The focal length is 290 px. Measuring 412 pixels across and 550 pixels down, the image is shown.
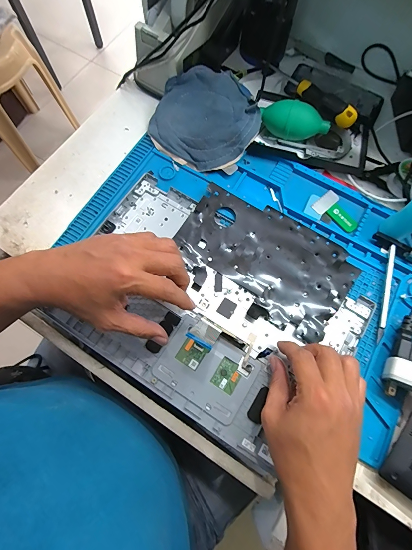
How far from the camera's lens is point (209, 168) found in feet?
1.41

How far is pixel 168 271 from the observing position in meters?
0.30

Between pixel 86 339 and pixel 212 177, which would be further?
pixel 212 177

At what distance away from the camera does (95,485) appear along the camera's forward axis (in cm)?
25.1

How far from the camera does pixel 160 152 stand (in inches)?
17.24

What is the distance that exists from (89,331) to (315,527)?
0.29 m

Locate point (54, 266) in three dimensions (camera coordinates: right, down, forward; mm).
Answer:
(-146, -8, 277)

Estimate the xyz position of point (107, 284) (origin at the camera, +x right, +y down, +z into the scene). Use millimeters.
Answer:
(-90, 8, 263)

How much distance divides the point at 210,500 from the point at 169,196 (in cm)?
46.8

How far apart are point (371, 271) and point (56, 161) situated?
0.48m

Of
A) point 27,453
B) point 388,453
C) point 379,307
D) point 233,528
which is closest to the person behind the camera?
point 27,453

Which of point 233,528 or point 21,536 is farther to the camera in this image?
point 233,528

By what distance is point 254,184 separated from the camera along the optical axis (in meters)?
0.43

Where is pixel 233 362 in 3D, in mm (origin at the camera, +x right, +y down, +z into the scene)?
(33, 105, 347)

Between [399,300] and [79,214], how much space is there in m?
0.45

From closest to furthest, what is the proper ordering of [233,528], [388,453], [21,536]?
[21,536] < [388,453] < [233,528]

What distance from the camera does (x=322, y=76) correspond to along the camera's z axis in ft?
1.62

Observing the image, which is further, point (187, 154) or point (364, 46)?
point (364, 46)

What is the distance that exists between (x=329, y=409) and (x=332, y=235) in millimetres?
243

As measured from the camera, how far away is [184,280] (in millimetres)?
319

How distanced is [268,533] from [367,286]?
32.1 cm

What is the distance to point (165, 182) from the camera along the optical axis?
425mm

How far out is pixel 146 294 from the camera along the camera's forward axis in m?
0.28
